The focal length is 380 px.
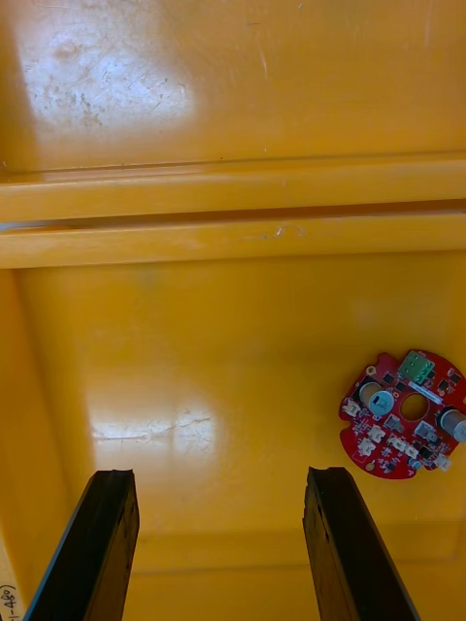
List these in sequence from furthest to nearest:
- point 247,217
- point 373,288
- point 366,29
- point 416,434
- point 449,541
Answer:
1. point 449,541
2. point 416,434
3. point 373,288
4. point 366,29
5. point 247,217

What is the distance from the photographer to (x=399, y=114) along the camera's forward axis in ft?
0.655

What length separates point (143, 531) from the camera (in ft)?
0.962

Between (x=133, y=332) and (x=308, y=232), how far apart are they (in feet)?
0.432

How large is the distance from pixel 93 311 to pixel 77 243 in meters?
0.083

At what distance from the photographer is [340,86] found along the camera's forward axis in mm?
195

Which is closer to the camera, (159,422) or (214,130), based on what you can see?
(214,130)

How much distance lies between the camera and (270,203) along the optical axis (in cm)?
16.2

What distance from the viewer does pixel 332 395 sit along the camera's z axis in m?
0.255

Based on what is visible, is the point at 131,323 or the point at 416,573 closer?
the point at 131,323

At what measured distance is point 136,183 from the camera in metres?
0.160

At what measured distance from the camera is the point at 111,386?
0.252 metres

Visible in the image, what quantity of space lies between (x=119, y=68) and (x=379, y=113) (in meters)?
0.136

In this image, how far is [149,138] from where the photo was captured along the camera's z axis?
7.98 inches

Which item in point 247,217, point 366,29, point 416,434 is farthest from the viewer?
point 416,434

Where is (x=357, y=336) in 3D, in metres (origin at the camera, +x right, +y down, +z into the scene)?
(0.085, 0.022, 0.241)

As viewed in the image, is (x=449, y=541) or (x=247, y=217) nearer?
(x=247, y=217)

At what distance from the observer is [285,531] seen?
295 mm

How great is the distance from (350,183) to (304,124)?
61 mm

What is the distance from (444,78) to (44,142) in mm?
212

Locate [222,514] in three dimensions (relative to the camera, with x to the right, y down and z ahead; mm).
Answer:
(-1, 163, 288)

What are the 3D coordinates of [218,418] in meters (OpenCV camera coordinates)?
(-0.003, 0.080, 0.260)

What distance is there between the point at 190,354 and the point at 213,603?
0.680 feet
